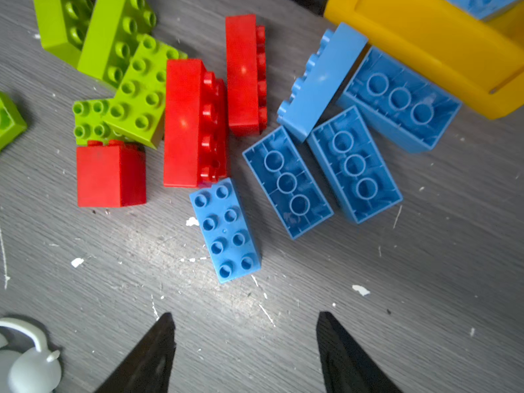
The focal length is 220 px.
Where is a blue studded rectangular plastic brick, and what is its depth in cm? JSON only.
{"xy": [225, 230], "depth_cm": 15.5}
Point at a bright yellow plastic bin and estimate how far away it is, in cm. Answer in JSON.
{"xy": [442, 54], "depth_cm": 12.3}
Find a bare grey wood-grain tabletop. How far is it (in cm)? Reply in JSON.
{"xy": [459, 270], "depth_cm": 15.8}
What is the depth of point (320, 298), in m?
0.17
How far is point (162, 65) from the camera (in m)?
0.15
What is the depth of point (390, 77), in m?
0.14
